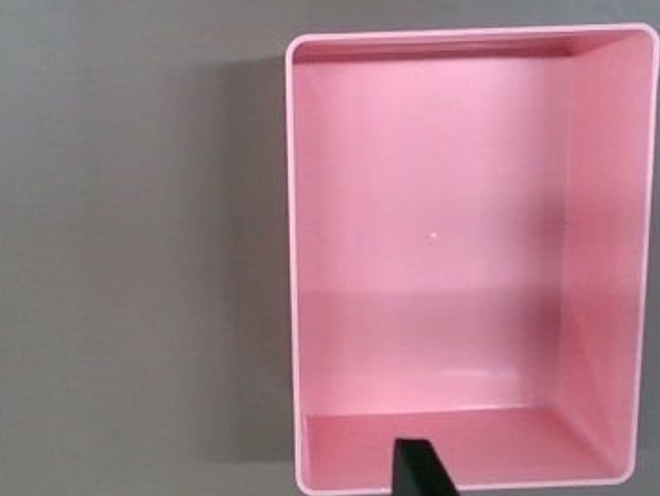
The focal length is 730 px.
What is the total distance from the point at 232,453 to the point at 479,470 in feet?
0.66

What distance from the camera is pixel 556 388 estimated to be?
2.116ft

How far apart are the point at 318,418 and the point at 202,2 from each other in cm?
35.1

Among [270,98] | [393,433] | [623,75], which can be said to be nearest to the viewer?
[623,75]

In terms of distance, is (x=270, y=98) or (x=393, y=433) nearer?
(x=270, y=98)

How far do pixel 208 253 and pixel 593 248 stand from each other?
0.29 metres

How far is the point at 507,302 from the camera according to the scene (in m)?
0.62

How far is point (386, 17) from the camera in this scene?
21.74 inches

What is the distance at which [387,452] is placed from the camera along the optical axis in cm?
58.1

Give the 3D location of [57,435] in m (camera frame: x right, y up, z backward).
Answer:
(-0.231, -0.159, -0.601)

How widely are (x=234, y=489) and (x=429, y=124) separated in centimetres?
34.8

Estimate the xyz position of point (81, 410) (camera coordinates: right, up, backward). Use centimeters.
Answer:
(-20.9, -13.7, -59.8)

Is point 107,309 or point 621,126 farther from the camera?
point 107,309

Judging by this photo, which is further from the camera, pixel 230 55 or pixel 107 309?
pixel 107 309

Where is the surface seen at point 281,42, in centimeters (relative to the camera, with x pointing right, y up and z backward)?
(-3.7, 15.8, -54.6)

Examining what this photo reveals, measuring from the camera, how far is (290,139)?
0.47 metres

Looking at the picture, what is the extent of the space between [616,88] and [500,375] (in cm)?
25.0

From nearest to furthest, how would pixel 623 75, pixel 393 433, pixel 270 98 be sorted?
1. pixel 623 75
2. pixel 270 98
3. pixel 393 433

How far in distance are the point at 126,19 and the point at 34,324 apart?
10.15 inches

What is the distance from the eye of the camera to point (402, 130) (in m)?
0.57

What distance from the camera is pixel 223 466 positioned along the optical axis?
2.057 feet

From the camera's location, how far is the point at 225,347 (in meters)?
0.60

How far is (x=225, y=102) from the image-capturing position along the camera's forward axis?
1.810 feet
